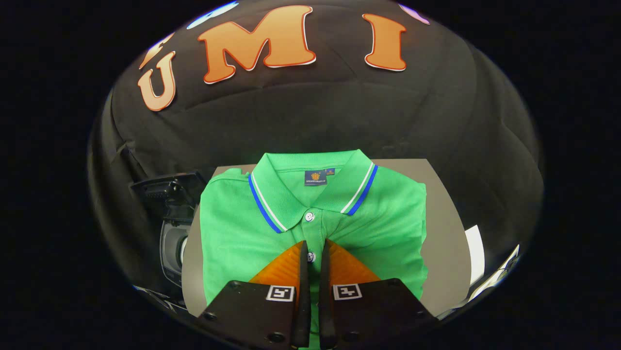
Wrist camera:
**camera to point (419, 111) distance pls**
19.9 inches

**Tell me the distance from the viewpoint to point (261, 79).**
15.8 inches

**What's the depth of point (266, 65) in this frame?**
14.1 inches

